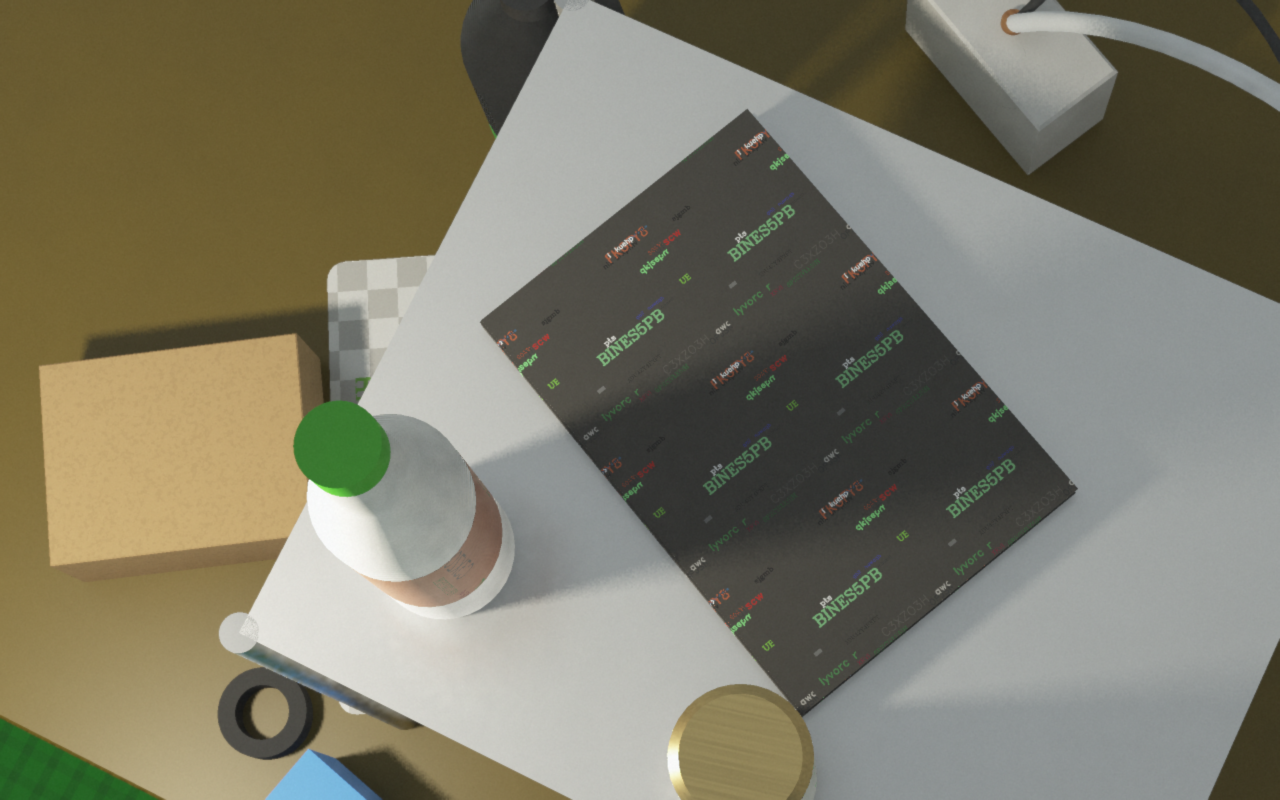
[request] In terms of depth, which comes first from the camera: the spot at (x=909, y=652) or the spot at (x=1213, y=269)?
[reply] the spot at (x=909, y=652)
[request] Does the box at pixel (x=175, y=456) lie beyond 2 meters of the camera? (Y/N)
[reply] N
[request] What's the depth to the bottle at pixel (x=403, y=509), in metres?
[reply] 0.87 meters
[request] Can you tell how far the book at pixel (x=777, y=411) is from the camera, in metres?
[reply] 1.03 meters
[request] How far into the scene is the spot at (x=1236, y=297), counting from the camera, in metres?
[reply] 1.04 meters
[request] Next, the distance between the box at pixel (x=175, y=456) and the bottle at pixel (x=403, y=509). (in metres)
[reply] 0.58 meters
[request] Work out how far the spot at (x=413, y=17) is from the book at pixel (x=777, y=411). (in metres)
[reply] 0.59 meters
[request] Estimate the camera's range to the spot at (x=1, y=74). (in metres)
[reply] 1.55 meters
